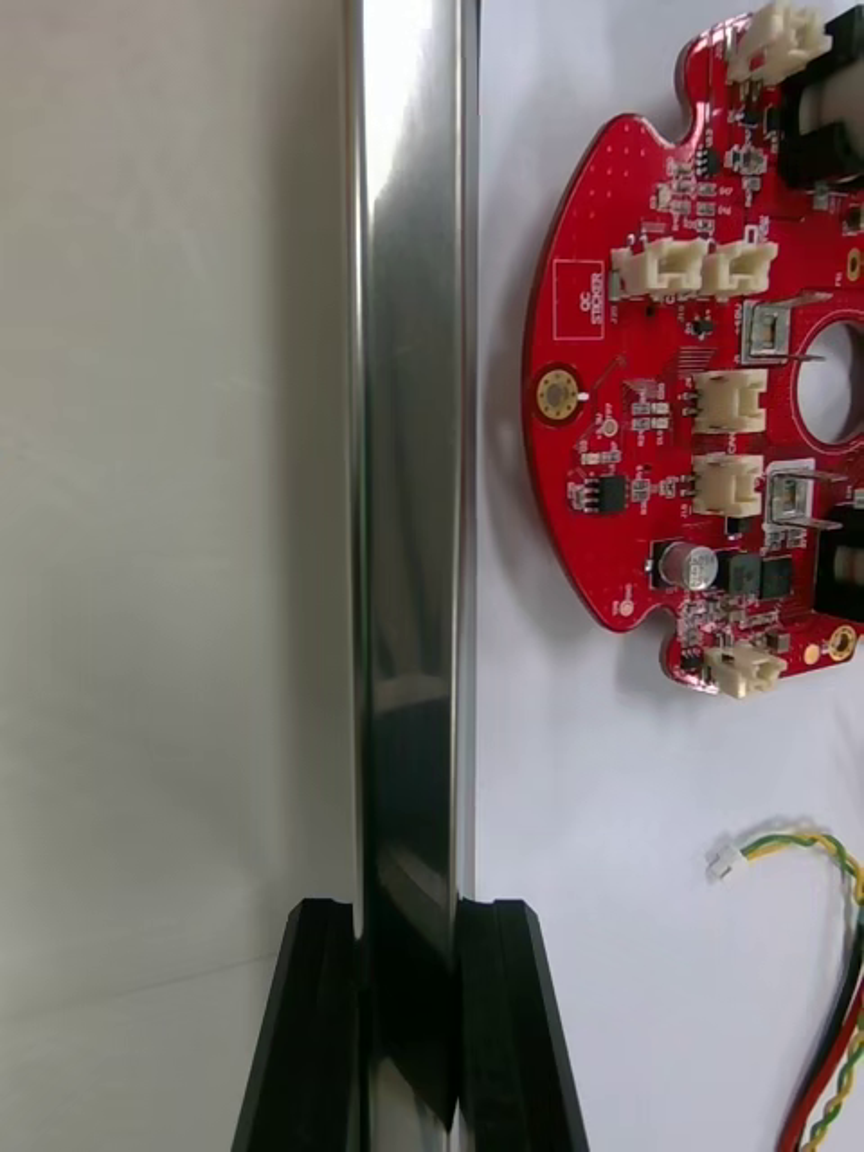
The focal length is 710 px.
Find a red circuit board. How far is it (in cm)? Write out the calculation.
Pixel: (629, 182)
Edges: (693, 42), (693, 686)
Apparent size = 686 − 42 = 644 px
Physical size ≈ 10.5 cm
Distance from the camera = focal length × physical size ÷ apparent size = 710 × 10.5 ÷ 644 = 11.6 cm
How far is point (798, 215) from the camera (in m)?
0.12
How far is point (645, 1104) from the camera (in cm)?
15.5
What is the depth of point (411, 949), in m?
0.09
